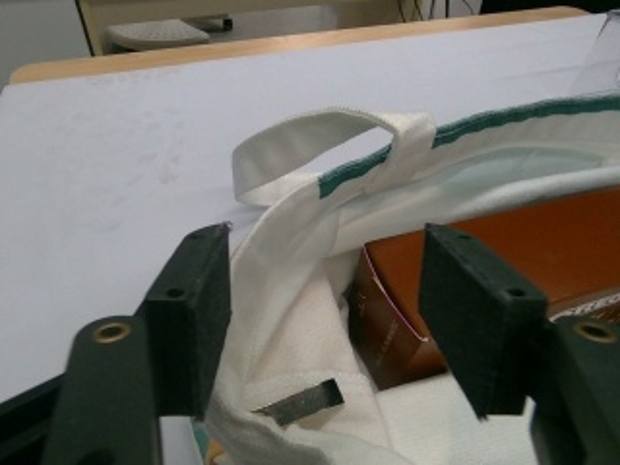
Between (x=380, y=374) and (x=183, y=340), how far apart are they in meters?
0.13

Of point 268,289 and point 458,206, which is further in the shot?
point 458,206

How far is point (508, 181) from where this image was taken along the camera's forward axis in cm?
21.8

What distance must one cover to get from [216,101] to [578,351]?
1.146ft

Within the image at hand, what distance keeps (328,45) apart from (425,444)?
17.43 inches

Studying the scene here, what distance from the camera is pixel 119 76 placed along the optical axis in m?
0.39

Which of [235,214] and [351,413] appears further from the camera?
[235,214]

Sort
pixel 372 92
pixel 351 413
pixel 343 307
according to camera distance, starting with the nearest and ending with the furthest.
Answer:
pixel 351 413
pixel 343 307
pixel 372 92

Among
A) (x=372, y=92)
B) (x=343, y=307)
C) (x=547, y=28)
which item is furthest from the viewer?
(x=547, y=28)

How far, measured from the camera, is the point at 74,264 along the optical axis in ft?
0.74

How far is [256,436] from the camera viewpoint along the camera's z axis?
0.08 meters

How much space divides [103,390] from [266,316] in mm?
90

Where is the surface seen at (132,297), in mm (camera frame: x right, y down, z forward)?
(-93, 34, 214)

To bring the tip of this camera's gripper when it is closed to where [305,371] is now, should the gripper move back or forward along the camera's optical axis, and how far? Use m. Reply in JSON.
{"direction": "forward", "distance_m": 0.023}

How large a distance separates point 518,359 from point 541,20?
66.1 cm

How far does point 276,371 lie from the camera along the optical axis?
0.14 m

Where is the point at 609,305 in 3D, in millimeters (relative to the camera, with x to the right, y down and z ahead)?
(127, 31, 186)

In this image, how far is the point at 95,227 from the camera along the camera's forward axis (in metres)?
0.25

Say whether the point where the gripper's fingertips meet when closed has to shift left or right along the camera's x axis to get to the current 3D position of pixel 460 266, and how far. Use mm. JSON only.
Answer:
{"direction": "right", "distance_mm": 27}

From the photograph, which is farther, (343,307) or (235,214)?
(235,214)

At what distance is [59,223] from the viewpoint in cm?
24.7

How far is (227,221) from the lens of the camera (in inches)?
10.17

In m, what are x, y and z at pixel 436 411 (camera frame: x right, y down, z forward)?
(0.044, 0.062, 0.148)

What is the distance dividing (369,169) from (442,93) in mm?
280

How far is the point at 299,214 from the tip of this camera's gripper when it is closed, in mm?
32

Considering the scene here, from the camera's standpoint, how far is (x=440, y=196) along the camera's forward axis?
0.21 metres

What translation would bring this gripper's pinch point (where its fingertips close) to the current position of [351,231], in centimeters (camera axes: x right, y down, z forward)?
(1.6, -0.8, 7.4)
